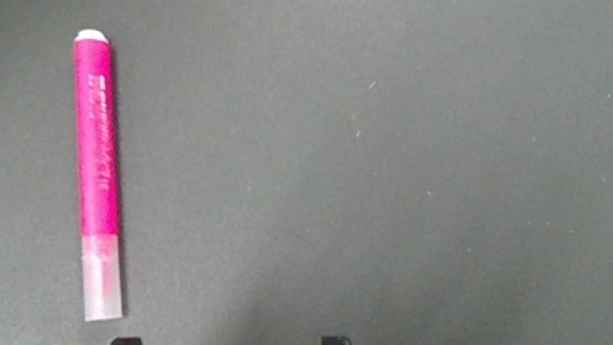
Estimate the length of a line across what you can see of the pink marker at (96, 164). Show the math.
Real size ≈ 13.3 cm
Endpoints: (90, 29), (103, 317)
Size in the image = √((103 − 90)² + (317 − 29)²) = 288 px
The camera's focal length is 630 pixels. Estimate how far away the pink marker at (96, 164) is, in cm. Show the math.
Depth = focal length × real size / size in the image = 630 × 13.3 / 288 = 29.1 cm
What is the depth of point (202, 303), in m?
0.273
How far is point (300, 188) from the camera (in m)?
0.292
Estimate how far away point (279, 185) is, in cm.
29.1
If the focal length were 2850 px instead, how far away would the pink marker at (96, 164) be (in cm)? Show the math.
Depth = focal length × real size / size in the image = 2850 × 13.3 / 288 = 131.6 cm
